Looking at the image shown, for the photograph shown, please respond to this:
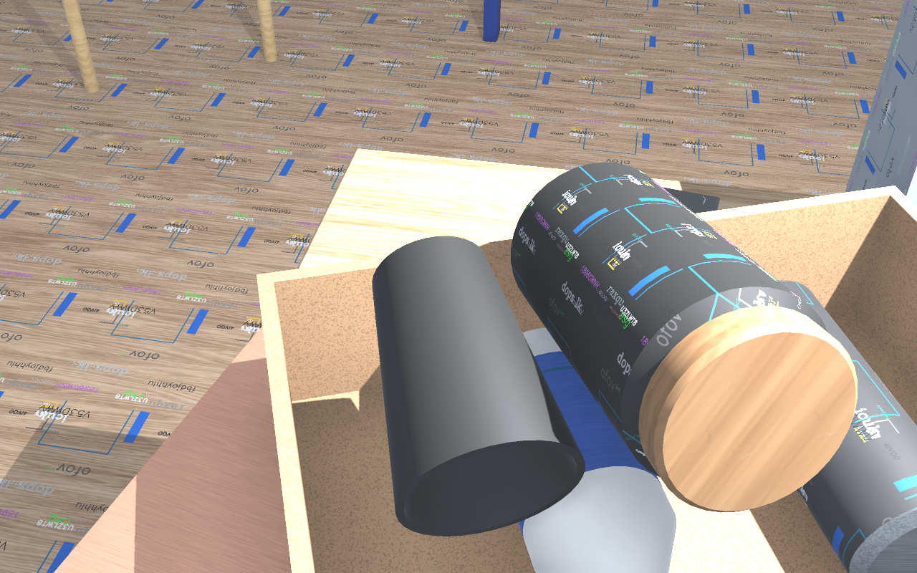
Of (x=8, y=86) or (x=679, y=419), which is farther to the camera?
(x=8, y=86)

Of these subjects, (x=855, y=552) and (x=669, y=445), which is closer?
(x=669, y=445)

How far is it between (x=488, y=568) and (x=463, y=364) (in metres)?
0.106

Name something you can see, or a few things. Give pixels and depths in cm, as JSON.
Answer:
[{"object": "cup", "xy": [464, 396], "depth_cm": 31.7}]

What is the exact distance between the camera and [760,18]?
7.643ft

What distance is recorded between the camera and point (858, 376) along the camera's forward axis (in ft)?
1.298

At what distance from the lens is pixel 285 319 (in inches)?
16.68

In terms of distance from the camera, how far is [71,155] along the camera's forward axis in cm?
186.0

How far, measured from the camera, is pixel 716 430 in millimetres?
288

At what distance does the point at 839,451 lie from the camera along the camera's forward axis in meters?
0.374

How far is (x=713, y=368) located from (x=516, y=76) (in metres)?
1.890

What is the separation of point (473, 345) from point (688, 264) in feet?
0.249

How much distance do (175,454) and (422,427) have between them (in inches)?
6.56

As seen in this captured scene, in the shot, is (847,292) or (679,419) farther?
(847,292)

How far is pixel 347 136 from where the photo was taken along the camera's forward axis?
1.916 metres

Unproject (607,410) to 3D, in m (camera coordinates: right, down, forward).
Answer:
(0.048, 0.040, 0.318)

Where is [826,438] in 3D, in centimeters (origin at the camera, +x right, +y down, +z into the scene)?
(11.3, 4.7, 30.1)

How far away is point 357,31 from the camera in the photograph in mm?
2270
